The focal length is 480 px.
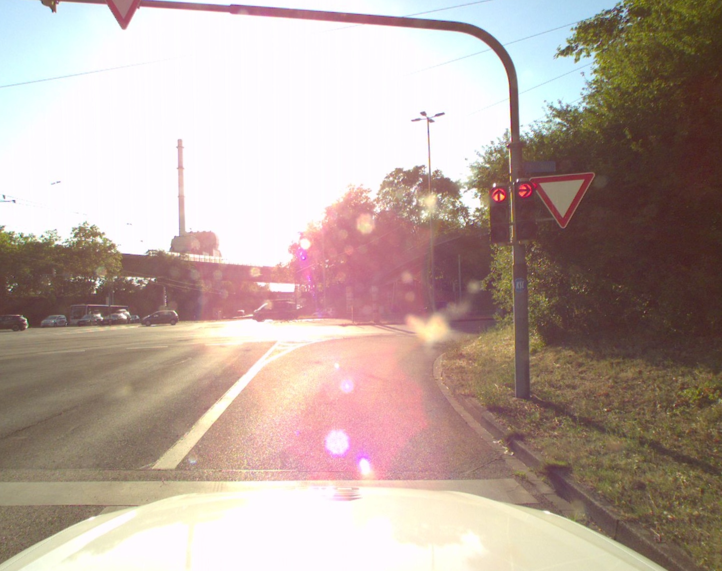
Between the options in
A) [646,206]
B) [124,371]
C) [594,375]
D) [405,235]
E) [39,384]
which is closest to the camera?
[594,375]

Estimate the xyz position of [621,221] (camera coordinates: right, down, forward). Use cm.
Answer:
(432, -105, 870)

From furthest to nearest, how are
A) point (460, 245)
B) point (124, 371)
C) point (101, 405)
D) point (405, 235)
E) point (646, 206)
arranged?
1. point (405, 235)
2. point (460, 245)
3. point (124, 371)
4. point (646, 206)
5. point (101, 405)

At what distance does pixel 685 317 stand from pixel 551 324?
388 cm

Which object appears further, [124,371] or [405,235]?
[405,235]

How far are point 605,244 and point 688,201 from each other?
4.24 ft

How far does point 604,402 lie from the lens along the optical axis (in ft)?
21.5

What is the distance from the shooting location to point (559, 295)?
10.1m

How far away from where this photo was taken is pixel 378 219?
3072 inches

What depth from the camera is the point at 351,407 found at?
23.2 feet

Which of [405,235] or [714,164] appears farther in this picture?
[405,235]

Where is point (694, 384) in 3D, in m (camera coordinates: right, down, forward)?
(3.91, 1.18, 6.17)

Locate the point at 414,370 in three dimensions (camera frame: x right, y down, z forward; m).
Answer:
(1.14, 1.93, 11.11)

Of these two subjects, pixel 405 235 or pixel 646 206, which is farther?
pixel 405 235

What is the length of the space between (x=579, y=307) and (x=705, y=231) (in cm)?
258

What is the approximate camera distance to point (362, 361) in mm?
12769

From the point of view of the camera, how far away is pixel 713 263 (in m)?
7.77

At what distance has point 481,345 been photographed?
46.4ft

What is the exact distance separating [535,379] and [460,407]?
1.83 m

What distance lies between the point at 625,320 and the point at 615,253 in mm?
2278

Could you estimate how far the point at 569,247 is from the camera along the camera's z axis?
10.3 meters

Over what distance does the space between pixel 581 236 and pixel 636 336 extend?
6.39 feet

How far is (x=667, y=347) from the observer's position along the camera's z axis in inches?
307
